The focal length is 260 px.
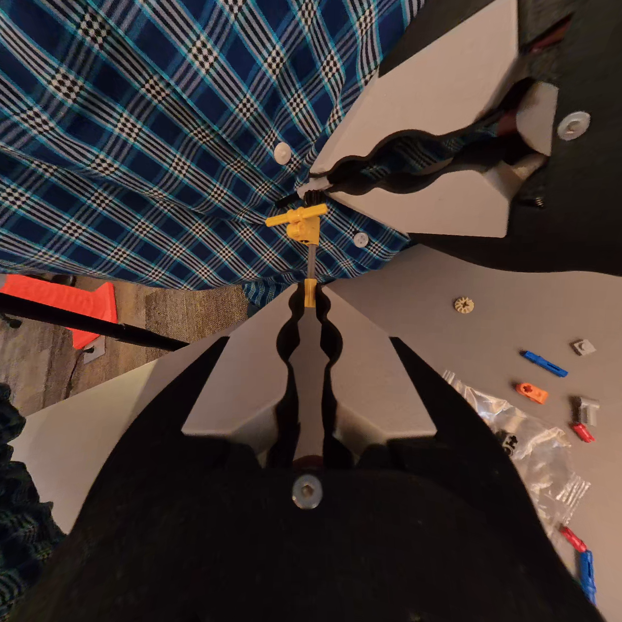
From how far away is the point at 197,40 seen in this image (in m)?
0.088

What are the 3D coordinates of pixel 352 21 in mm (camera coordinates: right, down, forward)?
(16, -112, 101)

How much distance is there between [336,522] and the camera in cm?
4.5

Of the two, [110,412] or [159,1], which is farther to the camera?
[110,412]

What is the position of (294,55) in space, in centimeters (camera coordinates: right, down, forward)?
(-0.6, -10.1, 10.3)

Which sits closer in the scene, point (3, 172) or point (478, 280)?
point (3, 172)

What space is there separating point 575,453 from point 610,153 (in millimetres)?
177

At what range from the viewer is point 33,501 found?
0.170m

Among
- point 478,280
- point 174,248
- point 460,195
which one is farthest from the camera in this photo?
point 478,280

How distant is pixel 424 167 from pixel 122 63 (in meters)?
0.141

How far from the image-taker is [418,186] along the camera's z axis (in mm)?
109

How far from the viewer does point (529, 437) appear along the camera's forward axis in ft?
0.542

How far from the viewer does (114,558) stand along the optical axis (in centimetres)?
4.1

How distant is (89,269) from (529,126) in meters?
0.210

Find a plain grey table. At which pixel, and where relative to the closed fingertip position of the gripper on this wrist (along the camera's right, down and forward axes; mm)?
(420, 303), offset (91, 8, 64)

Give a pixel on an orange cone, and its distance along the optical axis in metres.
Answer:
[67,299], 1.412 metres

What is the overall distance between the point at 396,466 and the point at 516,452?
0.163m

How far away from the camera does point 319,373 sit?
0.748 feet

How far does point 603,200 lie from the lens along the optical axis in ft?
0.222
